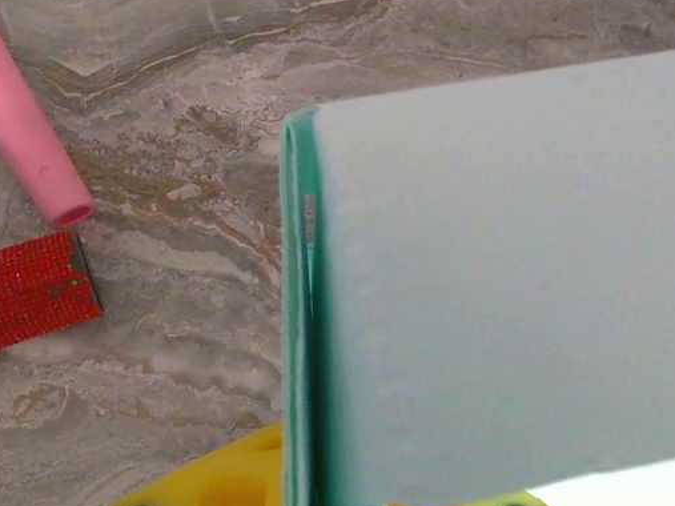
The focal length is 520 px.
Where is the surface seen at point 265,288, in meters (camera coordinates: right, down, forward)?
(-0.035, 0.017, 0.253)

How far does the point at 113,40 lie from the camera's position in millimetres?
278

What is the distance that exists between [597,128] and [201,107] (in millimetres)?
242

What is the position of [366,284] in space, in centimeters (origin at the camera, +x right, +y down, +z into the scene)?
(0.3, 0.4, 6.2)

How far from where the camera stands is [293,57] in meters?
0.30

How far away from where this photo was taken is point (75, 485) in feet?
0.67

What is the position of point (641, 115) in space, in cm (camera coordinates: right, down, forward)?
(3.9, -1.8, 6.9)

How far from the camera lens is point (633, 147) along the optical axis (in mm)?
68

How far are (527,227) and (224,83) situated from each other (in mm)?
254

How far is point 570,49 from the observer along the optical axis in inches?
14.14

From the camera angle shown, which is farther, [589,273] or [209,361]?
[209,361]

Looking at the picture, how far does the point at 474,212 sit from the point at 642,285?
2.1 cm

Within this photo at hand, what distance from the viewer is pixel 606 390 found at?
5.7 cm

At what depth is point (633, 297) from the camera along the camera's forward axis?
2.38 inches

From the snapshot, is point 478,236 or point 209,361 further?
point 209,361

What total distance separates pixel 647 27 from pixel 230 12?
0.984ft

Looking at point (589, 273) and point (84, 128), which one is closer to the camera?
point (589, 273)

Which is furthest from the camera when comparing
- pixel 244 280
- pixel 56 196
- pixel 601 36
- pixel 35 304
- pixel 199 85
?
pixel 601 36

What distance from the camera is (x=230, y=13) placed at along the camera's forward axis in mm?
302

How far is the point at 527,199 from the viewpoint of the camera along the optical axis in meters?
0.07

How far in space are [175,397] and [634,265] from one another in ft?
0.67

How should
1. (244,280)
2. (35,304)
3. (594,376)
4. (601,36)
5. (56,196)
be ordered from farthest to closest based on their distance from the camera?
(601,36) → (244,280) → (56,196) → (35,304) → (594,376)

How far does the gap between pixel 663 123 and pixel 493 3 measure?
13.08 inches
